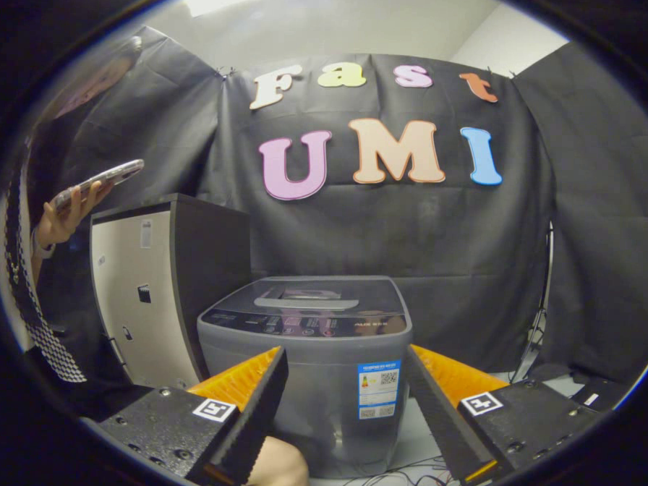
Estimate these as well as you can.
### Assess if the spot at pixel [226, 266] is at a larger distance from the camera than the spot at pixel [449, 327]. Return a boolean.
False

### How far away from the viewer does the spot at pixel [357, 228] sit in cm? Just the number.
79.8

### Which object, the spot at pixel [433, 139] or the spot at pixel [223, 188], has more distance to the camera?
spot at pixel [223, 188]

